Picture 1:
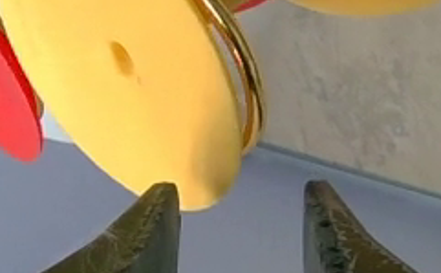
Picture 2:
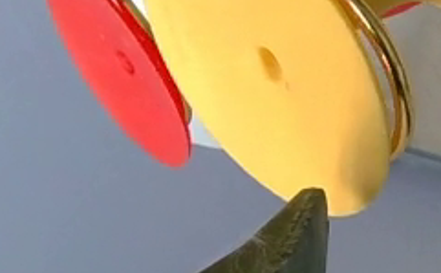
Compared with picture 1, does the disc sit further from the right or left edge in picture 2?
left

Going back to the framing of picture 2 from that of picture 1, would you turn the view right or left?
left

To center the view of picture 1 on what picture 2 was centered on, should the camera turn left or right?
left

